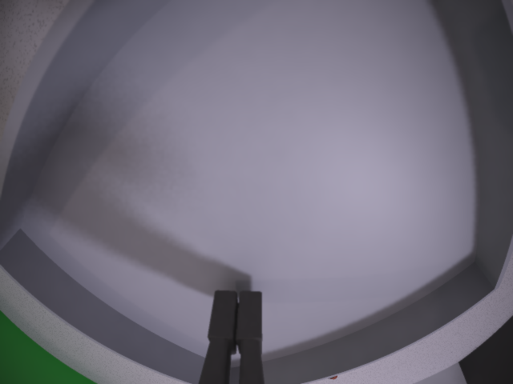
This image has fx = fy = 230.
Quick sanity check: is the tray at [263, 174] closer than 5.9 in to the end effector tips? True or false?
True
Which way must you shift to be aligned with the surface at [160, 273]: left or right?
Hmm, left.
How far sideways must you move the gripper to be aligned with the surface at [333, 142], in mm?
32 mm right, roughly.
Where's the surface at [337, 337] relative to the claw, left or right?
That's right.
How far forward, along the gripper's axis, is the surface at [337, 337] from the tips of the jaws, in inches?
0.4 in in the pointing direction.
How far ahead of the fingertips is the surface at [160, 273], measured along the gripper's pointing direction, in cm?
The surface at [160, 273] is 0.5 cm ahead.
